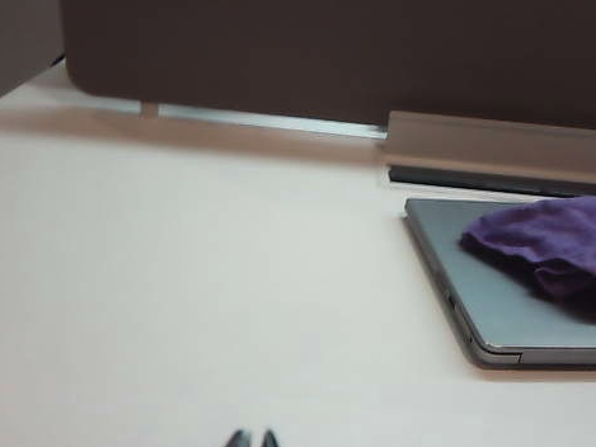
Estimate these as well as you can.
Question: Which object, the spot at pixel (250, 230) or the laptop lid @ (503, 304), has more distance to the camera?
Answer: spot at pixel (250, 230)

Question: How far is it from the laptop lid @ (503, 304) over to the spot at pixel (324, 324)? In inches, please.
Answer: 5.4

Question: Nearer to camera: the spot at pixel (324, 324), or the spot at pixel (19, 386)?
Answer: spot at pixel (19, 386)

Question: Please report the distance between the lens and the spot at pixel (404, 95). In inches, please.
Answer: 29.4

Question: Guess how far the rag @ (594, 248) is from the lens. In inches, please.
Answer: 17.4

